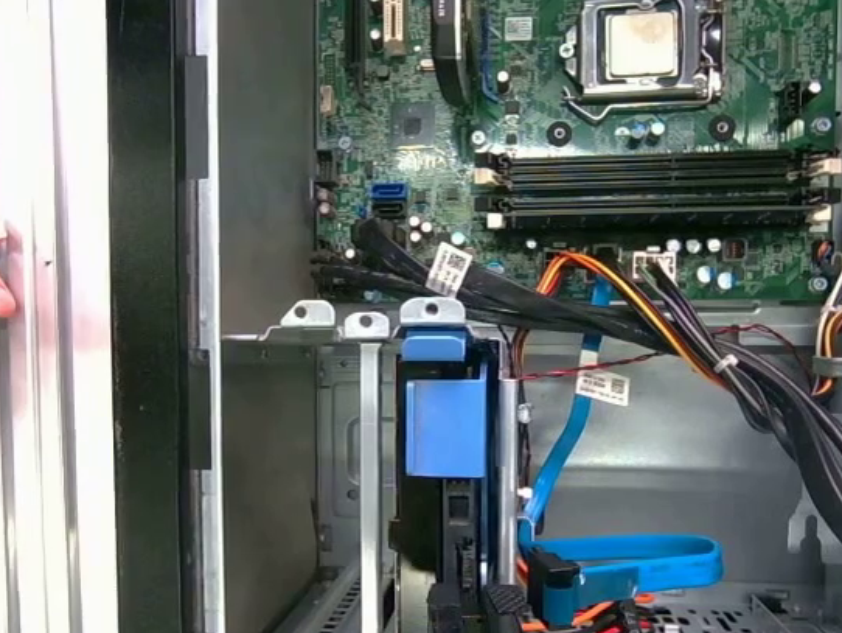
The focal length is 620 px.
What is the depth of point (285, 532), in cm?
26.9
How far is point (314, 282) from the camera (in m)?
0.31
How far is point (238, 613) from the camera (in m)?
0.21
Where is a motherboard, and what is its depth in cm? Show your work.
Location: (521, 129)
Opposite edges: (317, 147), (835, 147)
Apparent size = 835 - 317 = 518 px
Actual size: about 24.5 cm
Distance from the camera = focal length * actual size / apparent size = 620 * 24.5 / 518 = 29.3 cm
